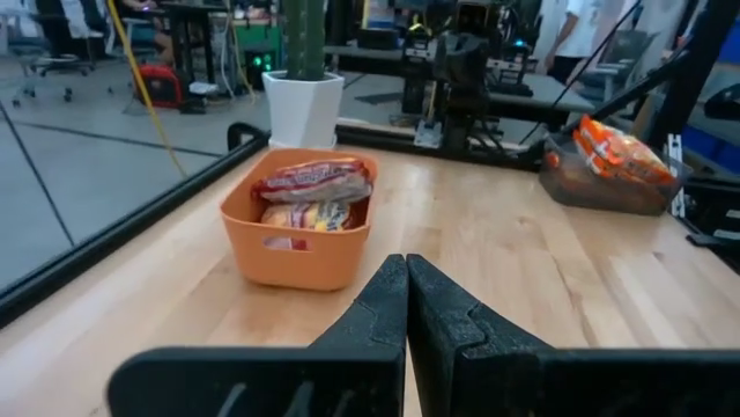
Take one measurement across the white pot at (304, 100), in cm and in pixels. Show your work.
Actual size ≈ 11.8 cm
Edge pixels: (269, 108), (337, 111)
Size in the image = √((337 − 269)² + (111 − 108)²) = 68 px
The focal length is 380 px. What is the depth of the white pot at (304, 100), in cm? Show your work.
Depth = focal length × actual size ÷ size in the image = 380 × 11.8 ÷ 68 = 65.9 cm
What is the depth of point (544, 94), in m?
1.12
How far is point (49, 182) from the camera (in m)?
2.33
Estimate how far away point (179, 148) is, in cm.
304.5
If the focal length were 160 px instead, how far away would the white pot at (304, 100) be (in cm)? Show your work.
Depth = focal length × actual size ÷ size in the image = 160 × 11.8 ÷ 68 = 27.8 cm
